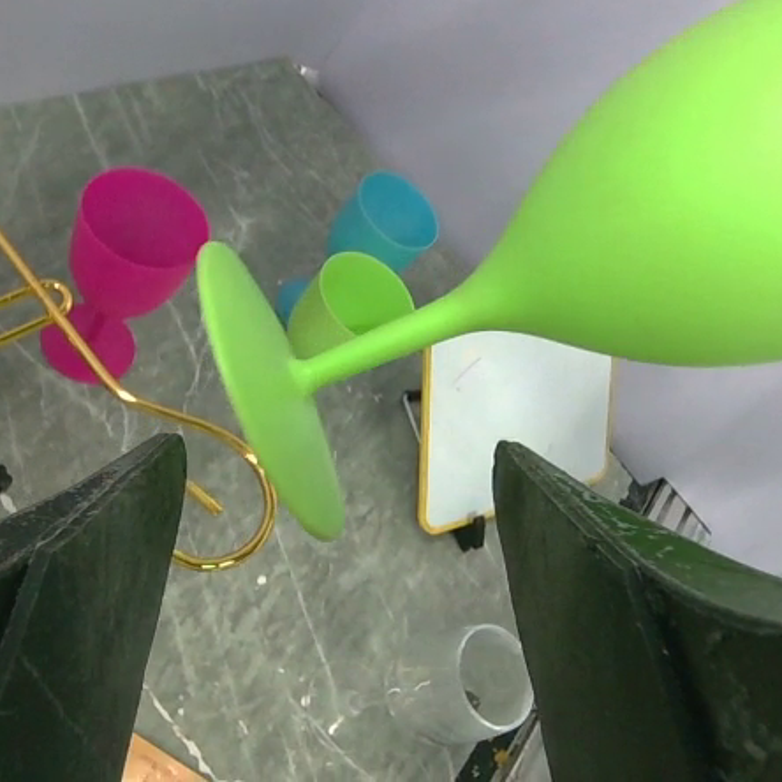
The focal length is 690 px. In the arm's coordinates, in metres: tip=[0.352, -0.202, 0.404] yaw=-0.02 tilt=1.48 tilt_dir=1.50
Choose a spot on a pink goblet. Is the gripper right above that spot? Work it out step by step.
Pink goblet: pixel (140, 235)
Spot straight below the gripper: (38, 694)
Gap right in the picture ~ -0.020 m, ignoring height (the point only appears right of the landing spot because of the viewpoint)
Gap up in the picture ~ 0.287 m
Picture right, in the arm's axes = (cos(yaw), sin(yaw)) = (cos(-0.02), sin(-0.02)) = (1.000, -0.020)
Picture up, in the arm's axes = (-sin(yaw), cos(yaw)) = (0.020, 1.000)
Move = gap right * picture right + gap up * picture up = -0.020 * (1.000, -0.020) + 0.287 * (0.020, 1.000) = (-0.014, 0.287) m
New position = tip + move = (0.352, -0.202) + (-0.014, 0.287) = (0.338, 0.085) m
Distance to move = sqrt((-0.014)**2 + 0.287**2) = 0.287 m
Lined up (within 0.02 m)? 0.287 >= 0.02, so no
